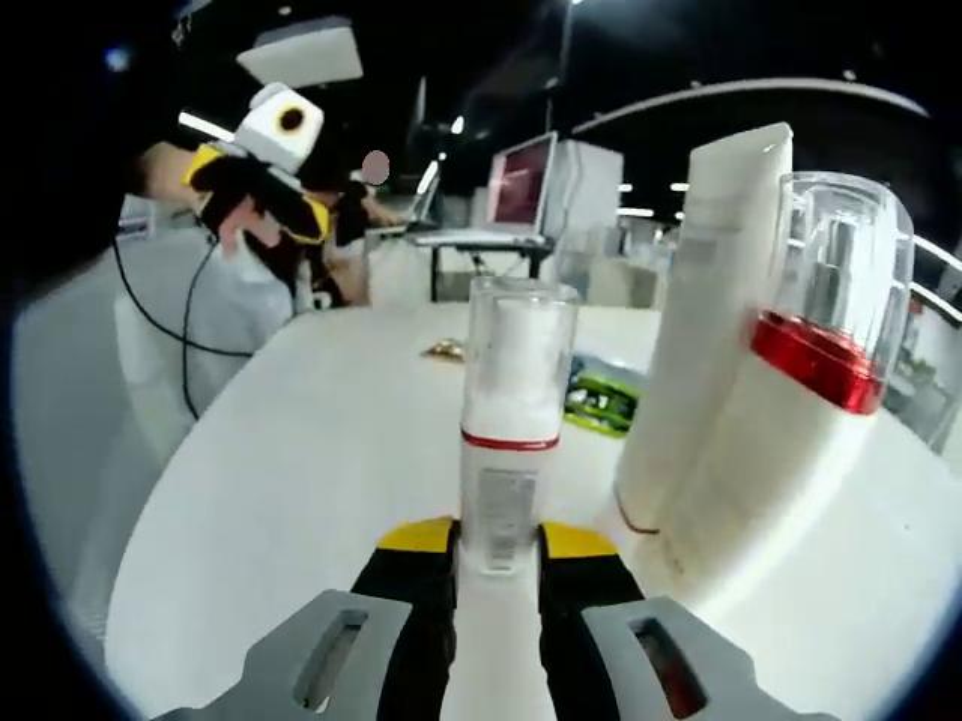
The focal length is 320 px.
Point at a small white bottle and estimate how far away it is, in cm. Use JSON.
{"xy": [522, 319], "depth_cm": 7.1}
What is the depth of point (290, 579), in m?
0.100
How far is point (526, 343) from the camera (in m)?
0.073
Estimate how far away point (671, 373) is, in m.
0.100
